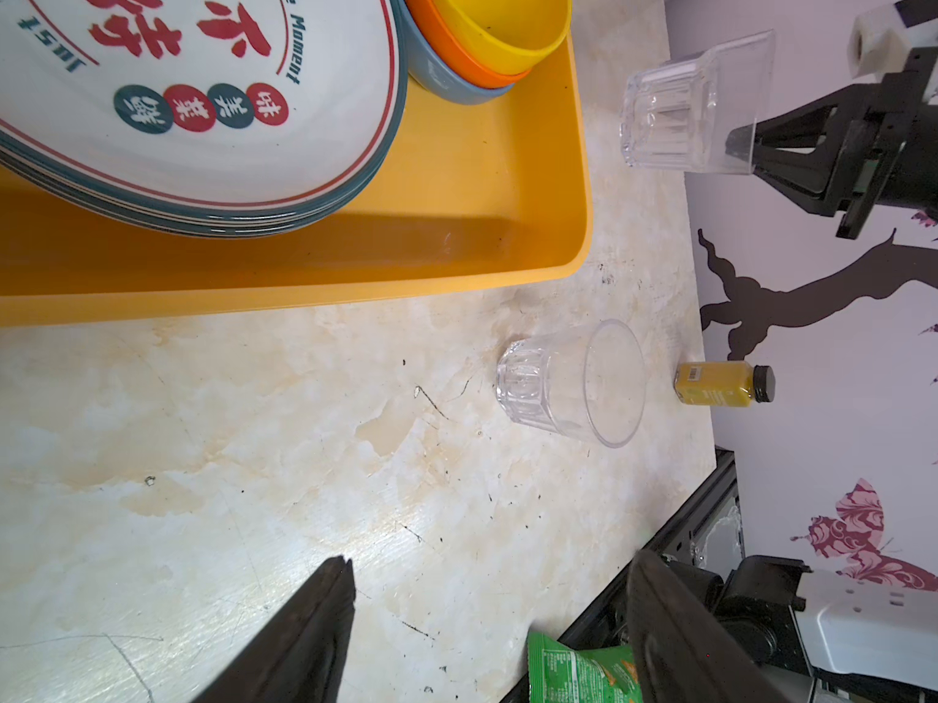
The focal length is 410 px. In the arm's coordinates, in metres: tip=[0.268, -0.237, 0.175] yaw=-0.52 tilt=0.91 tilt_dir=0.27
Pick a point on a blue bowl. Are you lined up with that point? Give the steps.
Blue bowl: pixel (429, 70)
Spot straight below the gripper: (267, 481)
Gap right in the image: about 0.066 m
Gap up in the image: about 0.229 m
Image right, in the arm's axes = (cos(yaw), sin(yaw)) = (cos(-0.52), sin(-0.52)) = (0.868, -0.497)
Image up, in the arm's axes = (-sin(yaw), cos(yaw)) = (0.497, 0.868)
Move = gap right * image right + gap up * image up = 0.066 * (0.868, -0.497) + 0.229 * (0.497, 0.868) = (0.171, 0.166) m
Goal = tip + move = (0.268, -0.237) + (0.171, 0.166) = (0.439, -0.071) m
Distance to move = sqrt(0.171^2 + 0.166^2) = 0.238 m
Lined up (within 0.02 m)? 0.238 >= 0.02, so no
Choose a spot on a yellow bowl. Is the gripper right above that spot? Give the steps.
Yellow bowl: pixel (523, 32)
Spot straight below the gripper: (267, 481)
Gap right in the image: about 0.123 m
Gap up in the image: about 0.271 m
Image right, in the arm's axes = (cos(yaw), sin(yaw)) = (cos(-0.52), sin(-0.52)) = (0.868, -0.497)
Image up, in the arm's axes = (-sin(yaw), cos(yaw)) = (0.497, 0.868)
Move = gap right * image right + gap up * image up = 0.123 * (0.868, -0.497) + 0.271 * (0.497, 0.868) = (0.241, 0.174) m
Goal = tip + move = (0.268, -0.237) + (0.241, 0.174) = (0.509, -0.063) m
Distance to move = sqrt(0.241^2 + 0.174^2) = 0.297 m
Lined up (within 0.02 m)? 0.297 >= 0.02, so no
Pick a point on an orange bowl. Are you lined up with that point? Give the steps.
Orange bowl: pixel (429, 21)
Spot straight below the gripper: (267, 481)
Gap right in the image: about 0.051 m
Gap up in the image: about 0.237 m
Image right, in the arm's axes = (cos(yaw), sin(yaw)) = (cos(-0.52), sin(-0.52)) = (0.868, -0.497)
Image up, in the arm's axes = (-sin(yaw), cos(yaw)) = (0.497, 0.868)
Move = gap right * image right + gap up * image up = 0.051 * (0.868, -0.497) + 0.237 * (0.497, 0.868) = (0.162, 0.180) m
Goal = tip + move = (0.268, -0.237) + (0.162, 0.180) = (0.430, -0.057) m
Distance to move = sqrt(0.162^2 + 0.180^2) = 0.242 m
Lined up (within 0.02 m)? 0.242 >= 0.02, so no
